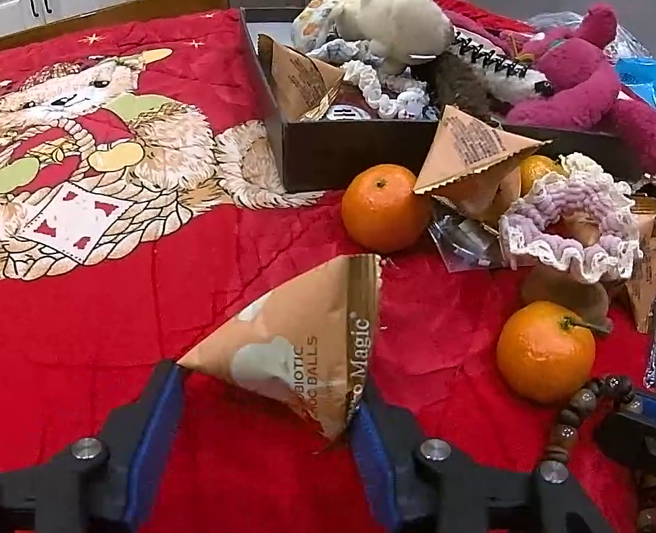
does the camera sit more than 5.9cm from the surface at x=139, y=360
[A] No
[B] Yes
[B]
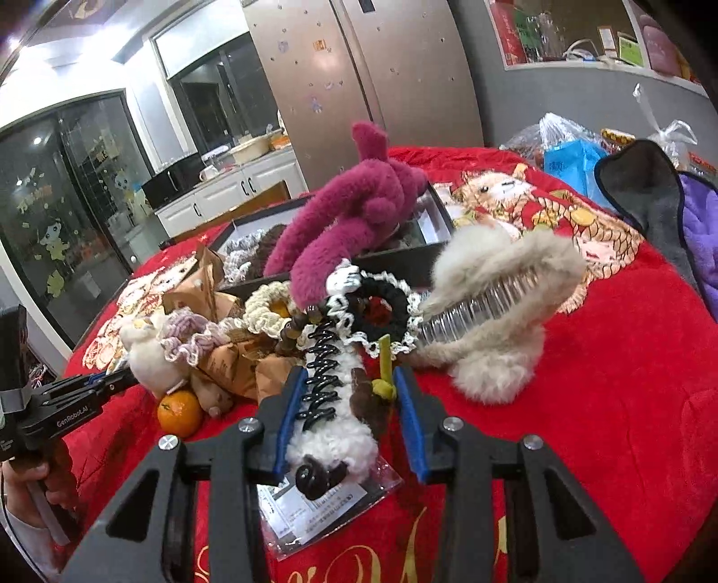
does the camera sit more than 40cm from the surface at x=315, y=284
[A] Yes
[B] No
[B]
